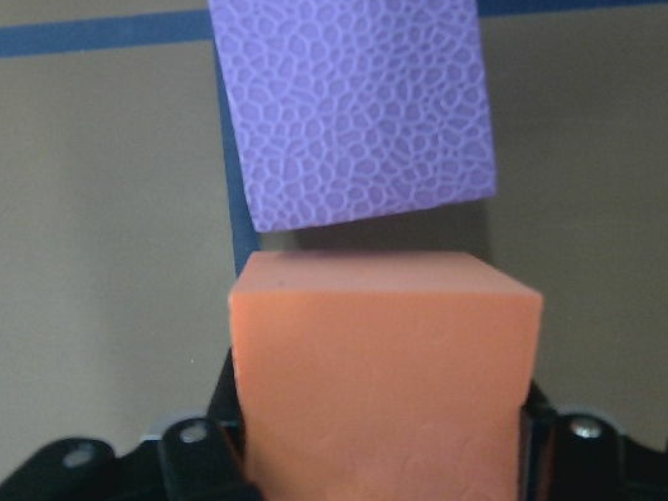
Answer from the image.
If you measured straight from the spot at x=116, y=159 to the spot at x=124, y=157 with a ruler, what would you get?
Answer:
About 0.1 inches
Give a pixel on the orange block, and its distance along the optical axis in inches.
Answer:
x=384, y=383, 4.7 inches
What's the z-distance of the spot at x=574, y=248 from the camera?
Answer:
About 8.1 inches
